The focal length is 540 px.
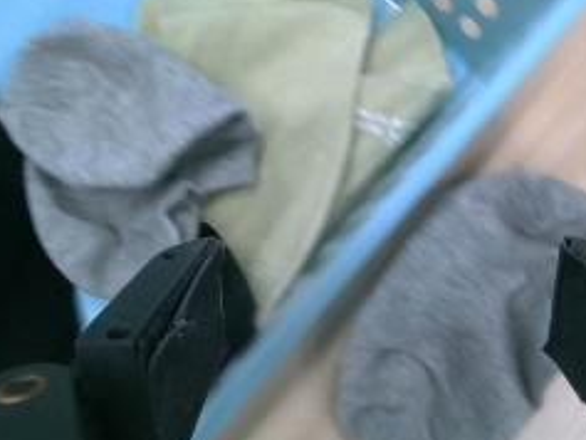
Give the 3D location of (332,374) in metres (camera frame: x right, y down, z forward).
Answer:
(0.016, 0.062, 0.211)

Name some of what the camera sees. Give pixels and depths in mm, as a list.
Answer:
- grey ankle sock [114, 166]: 182 mm

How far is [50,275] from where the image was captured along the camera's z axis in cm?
20.5

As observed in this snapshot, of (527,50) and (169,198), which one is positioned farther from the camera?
(169,198)

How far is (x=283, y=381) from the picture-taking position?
210 mm

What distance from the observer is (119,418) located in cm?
6.9

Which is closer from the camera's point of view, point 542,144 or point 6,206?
point 6,206

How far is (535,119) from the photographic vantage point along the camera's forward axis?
22.7 cm

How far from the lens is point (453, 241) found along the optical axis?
19.8 cm

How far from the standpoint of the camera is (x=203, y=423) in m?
0.124

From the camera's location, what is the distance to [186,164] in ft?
0.632

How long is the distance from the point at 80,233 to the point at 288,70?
3.80 inches

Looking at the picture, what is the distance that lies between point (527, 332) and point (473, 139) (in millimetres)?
84

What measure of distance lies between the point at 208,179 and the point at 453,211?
94 millimetres

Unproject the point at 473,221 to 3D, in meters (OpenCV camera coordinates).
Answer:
(0.072, 0.000, 0.208)

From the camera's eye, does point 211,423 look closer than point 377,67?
Yes

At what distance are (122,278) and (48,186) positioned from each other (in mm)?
41

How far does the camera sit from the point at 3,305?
0.200 metres
